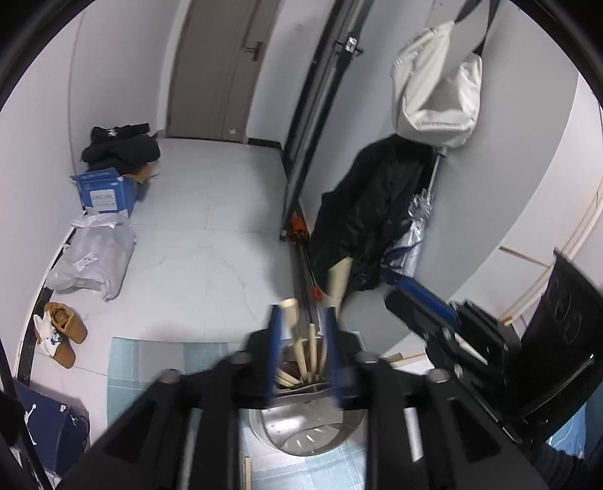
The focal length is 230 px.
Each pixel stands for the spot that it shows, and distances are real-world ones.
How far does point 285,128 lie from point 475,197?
2.170 m

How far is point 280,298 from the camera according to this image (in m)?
0.953

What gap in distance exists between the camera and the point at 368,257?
1.744ft

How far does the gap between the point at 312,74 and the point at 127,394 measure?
217.1 centimetres

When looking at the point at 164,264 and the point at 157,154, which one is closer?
the point at 164,264

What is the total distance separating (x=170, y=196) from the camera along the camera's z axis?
1.211 meters

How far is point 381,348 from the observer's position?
0.608m

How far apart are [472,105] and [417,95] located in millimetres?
118

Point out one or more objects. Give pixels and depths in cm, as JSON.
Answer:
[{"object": "wooden utensils", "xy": [311, 351], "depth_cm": 19.7}]

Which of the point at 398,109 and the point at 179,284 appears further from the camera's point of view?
the point at 179,284

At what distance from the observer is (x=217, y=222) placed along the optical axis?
1.168m

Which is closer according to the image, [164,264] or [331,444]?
[331,444]

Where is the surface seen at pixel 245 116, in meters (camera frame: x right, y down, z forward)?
(-0.546, -1.387, 1.940)

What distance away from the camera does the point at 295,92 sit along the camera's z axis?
181.4 centimetres

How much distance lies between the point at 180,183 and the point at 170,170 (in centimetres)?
22.4

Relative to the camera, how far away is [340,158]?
0.889 meters

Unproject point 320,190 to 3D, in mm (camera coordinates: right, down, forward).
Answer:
(95, -320, 1077)

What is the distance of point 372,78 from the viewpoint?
2.100 ft
